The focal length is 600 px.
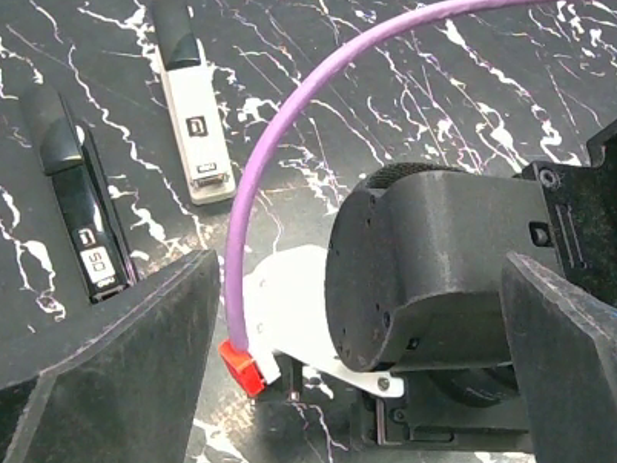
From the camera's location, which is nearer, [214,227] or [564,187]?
[564,187]

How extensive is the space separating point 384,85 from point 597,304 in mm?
405

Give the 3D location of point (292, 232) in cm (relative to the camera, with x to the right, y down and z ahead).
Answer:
(-1.1, 0.0, 42.8)

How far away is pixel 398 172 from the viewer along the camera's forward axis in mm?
177

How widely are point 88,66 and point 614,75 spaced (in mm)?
444

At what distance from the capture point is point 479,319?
16.5cm

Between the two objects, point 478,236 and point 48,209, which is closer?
point 478,236

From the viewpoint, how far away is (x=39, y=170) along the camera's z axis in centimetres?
43.9

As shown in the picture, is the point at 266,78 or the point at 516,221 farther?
the point at 266,78

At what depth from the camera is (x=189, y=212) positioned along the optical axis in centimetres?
43.1

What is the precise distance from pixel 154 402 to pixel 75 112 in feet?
1.307

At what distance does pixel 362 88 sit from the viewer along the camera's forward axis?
48.2 centimetres

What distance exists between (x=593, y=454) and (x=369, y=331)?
9.1 cm

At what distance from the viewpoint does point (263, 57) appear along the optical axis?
0.490m

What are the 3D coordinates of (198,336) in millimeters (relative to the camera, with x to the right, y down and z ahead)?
(-24, 23, 135)

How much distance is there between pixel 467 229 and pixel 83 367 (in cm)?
10.7

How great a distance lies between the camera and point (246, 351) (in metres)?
0.264

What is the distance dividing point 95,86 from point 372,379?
13.02 inches

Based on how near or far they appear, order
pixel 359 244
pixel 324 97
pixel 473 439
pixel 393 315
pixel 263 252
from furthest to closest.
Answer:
pixel 324 97
pixel 263 252
pixel 473 439
pixel 359 244
pixel 393 315

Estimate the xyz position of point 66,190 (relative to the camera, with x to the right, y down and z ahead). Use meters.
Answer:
(-0.149, -0.026, 0.387)

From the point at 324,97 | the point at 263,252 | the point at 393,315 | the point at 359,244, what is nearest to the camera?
the point at 393,315

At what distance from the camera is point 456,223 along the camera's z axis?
0.522ft

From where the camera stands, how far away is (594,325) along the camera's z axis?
92mm
